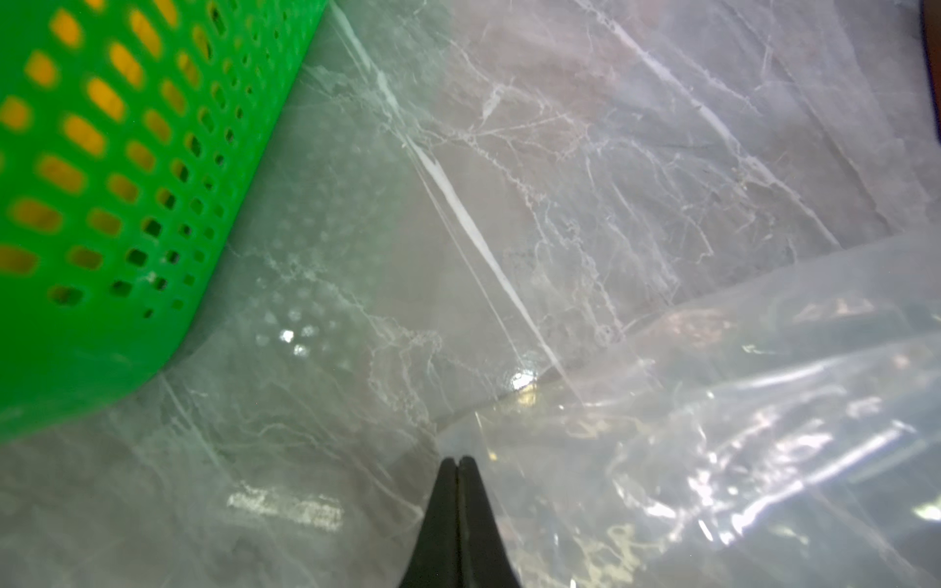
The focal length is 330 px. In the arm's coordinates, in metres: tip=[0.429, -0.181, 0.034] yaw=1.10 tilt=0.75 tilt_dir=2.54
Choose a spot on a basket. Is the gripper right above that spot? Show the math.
Basket: pixel (102, 331)
Where the gripper would land: (455, 461)
Offset right in the image ≈ -0.088 m
Offset up in the image ≈ 0.035 m
Image right, in the arm's axes = (cos(yaw), sin(yaw)) = (cos(1.10), sin(1.10)) = (0.454, 0.891)
Image up, in the arm's axes = (-sin(yaw), cos(yaw)) = (-0.891, 0.454)
Move = offset right × image right + offset up × image up = -0.088 × (0.454, 0.891) + 0.035 × (-0.891, 0.454) = (-0.071, -0.063) m
Target = tip + move = (0.429, -0.181) + (-0.071, -0.063) = (0.358, -0.244) m
Length of the move = √((-0.071)² + (-0.063)²) = 0.095 m
Lined up (within 0.02 m)? 0.095 ≥ 0.02, so no
